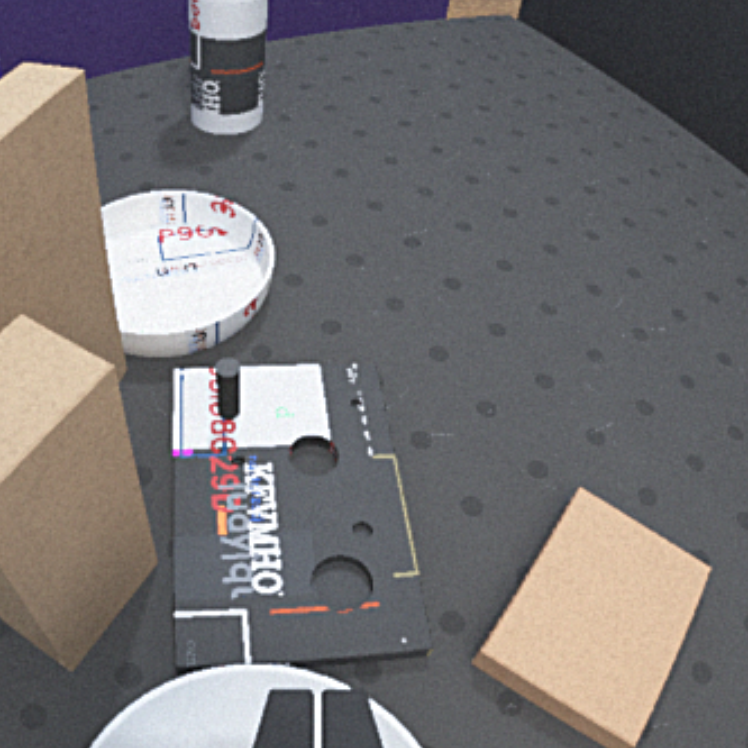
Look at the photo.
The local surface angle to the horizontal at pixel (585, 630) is 0 deg.
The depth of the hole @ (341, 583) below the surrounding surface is 0.6 cm.
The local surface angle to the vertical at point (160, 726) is 35 deg.
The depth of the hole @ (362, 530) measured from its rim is 0.4 cm.
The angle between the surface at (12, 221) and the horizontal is 90 deg.
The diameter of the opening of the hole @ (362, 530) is 0.8 cm.
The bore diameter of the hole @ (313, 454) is 2.1 cm.
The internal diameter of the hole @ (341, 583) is 2.4 cm.
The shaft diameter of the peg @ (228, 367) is 1.0 cm.
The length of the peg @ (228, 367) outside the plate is 2.9 cm.
